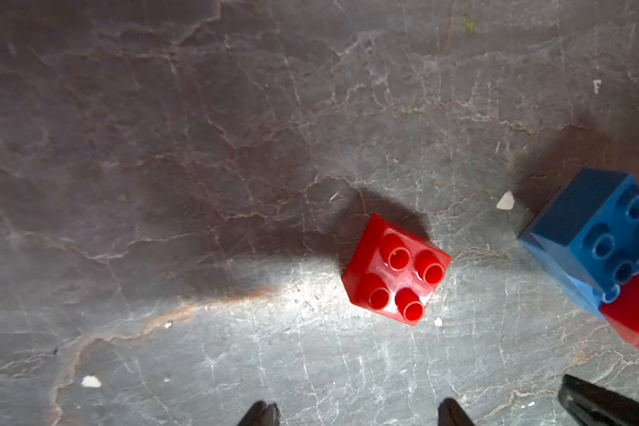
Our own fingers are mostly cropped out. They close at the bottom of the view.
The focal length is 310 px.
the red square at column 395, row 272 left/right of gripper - Right
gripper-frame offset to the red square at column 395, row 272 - Right: 1.5 cm, up: 2.5 cm, forward: 3.8 cm
